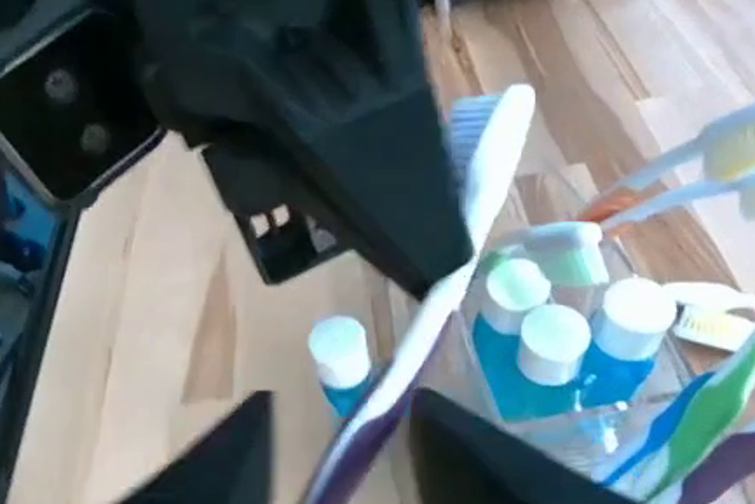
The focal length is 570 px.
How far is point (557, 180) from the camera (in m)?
0.348
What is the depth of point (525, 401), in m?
0.203
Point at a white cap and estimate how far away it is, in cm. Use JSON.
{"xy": [553, 328], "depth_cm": 19.3}
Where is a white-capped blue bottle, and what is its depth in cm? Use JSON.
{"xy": [635, 318], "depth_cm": 18.8}
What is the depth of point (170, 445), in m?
0.311
